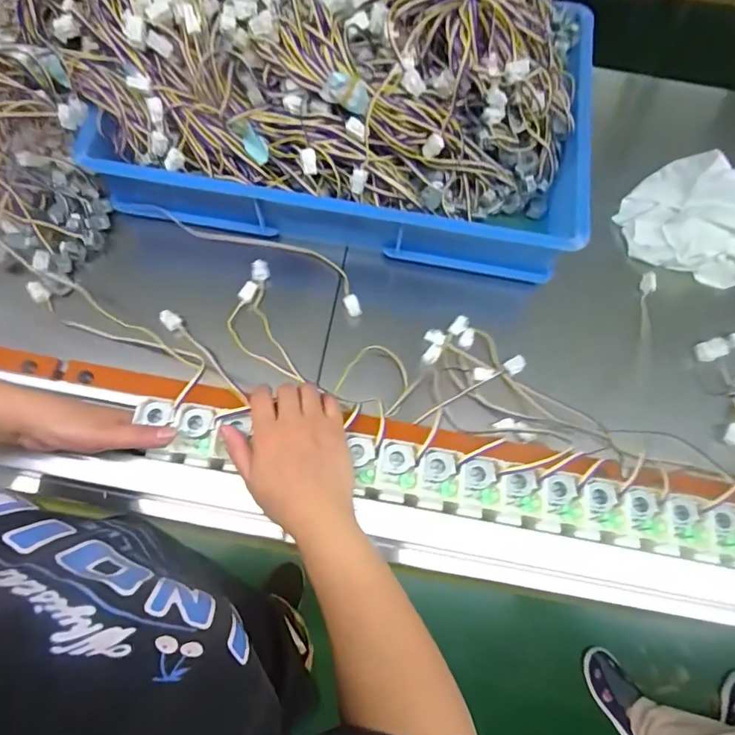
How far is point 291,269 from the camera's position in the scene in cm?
63.1

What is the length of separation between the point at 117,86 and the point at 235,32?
15.7 centimetres

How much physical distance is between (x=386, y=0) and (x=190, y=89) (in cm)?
23.3

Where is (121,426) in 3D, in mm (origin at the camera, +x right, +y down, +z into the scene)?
(-196, 49, 373)

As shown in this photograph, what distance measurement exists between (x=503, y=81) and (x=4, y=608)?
631 millimetres

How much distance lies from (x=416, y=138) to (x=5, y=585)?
0.551m

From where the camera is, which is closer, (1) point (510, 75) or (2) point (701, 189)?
(1) point (510, 75)

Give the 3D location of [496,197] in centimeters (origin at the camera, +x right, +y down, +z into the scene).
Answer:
(17.1, -22.2, 64.9)

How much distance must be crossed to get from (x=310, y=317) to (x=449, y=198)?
9.07 inches

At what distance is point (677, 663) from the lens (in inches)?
44.81

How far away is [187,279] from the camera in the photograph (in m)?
0.715

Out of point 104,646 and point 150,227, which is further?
point 150,227

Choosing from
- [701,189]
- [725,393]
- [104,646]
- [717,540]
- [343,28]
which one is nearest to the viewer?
[104,646]

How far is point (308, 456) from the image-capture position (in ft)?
1.167

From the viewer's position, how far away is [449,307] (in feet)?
2.284

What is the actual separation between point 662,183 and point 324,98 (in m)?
0.518

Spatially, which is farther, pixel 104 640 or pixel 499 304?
pixel 499 304

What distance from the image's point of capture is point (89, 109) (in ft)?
1.904

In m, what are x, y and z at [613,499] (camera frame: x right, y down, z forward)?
(0.208, 0.113, 0.397)

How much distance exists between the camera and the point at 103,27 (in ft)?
1.794

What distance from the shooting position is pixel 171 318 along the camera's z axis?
57.4cm

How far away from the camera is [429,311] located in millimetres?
709

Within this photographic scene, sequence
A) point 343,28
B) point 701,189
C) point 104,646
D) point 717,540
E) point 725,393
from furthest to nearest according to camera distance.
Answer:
point 701,189
point 725,393
point 343,28
point 717,540
point 104,646
